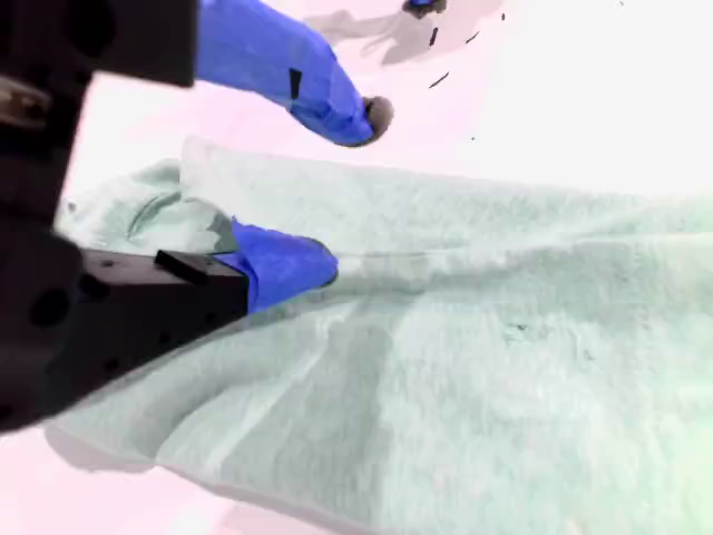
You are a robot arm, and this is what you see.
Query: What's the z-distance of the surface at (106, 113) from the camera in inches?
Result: 17.8
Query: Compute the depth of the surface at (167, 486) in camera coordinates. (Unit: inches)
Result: 6.9
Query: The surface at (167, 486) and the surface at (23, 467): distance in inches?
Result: 3.5
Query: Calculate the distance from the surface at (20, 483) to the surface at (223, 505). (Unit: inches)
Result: 4.4
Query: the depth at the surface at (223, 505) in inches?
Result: 6.4
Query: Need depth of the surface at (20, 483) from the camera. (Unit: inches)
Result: 8.3
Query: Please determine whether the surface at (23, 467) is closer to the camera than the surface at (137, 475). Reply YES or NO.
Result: NO.
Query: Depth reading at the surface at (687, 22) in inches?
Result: 8.1
